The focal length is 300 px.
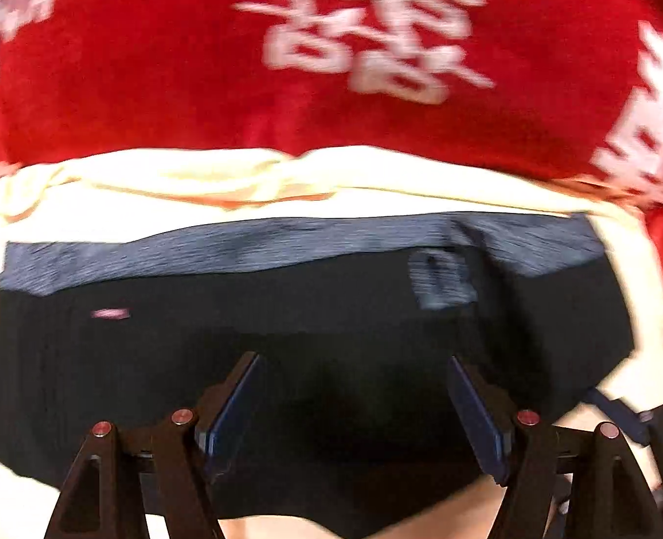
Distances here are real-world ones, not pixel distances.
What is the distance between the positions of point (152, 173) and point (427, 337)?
255mm

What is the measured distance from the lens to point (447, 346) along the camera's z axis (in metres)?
0.193

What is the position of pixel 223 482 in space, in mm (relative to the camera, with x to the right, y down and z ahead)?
(-70, 130, 142)

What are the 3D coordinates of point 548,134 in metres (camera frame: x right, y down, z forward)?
(0.201, -0.130, 0.207)

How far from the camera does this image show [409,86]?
7.36 inches

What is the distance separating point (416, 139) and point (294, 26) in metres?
0.141

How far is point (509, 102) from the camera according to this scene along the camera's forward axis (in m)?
0.185

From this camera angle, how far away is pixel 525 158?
245mm

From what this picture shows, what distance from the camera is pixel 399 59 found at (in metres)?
0.167

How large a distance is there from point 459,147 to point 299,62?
0.161 meters

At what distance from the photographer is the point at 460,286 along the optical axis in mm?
212

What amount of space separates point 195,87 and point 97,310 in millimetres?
176

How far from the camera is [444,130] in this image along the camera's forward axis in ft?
0.739

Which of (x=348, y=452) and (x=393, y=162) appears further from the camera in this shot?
(x=393, y=162)

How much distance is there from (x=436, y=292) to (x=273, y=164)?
164mm

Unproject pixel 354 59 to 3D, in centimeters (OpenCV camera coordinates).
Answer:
(1.3, -14.7, 17.2)

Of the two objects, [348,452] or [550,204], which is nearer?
[348,452]

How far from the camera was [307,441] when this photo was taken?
0.162 m

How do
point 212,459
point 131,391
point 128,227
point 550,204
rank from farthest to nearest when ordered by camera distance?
1. point 550,204
2. point 128,227
3. point 131,391
4. point 212,459

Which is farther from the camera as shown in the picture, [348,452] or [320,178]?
[320,178]

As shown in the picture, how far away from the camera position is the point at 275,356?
18.2cm

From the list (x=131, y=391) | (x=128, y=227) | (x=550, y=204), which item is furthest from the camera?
(x=550, y=204)

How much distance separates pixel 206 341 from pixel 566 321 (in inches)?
11.67
